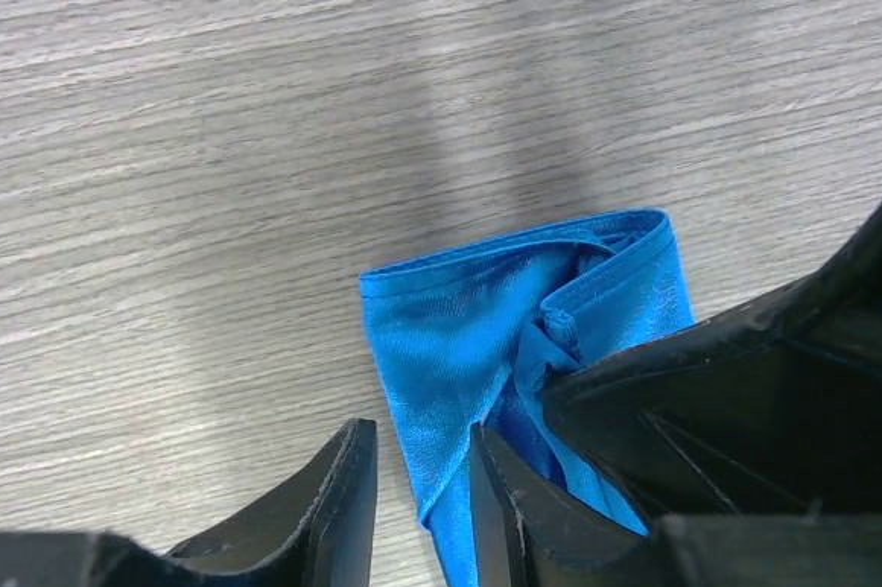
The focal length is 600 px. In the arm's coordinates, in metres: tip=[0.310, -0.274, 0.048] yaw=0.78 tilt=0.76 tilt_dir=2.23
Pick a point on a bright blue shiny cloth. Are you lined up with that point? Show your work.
Bright blue shiny cloth: at (475, 323)
Spot straight below the gripper: (415, 426)
Gap right in the picture ≈ 0.015 m
Gap up in the picture ≈ 0.028 m
Picture right, in the arm's axes = (cos(yaw), sin(yaw)) = (cos(0.78), sin(0.78)) = (0.711, 0.703)
Picture up, in the arm's axes = (-sin(yaw), cos(yaw)) = (-0.703, 0.711)
Move = gap right * picture right + gap up * picture up = 0.015 * (0.711, 0.703) + 0.028 * (-0.703, 0.711) = (-0.009, 0.030) m
Target = tip + move = (0.310, -0.274) + (-0.009, 0.030) = (0.301, -0.244) m
Length of the move = sqrt((-0.009)^2 + 0.030^2) = 0.031 m
Lined up (within 0.02 m)? 0.031 >= 0.02, so no
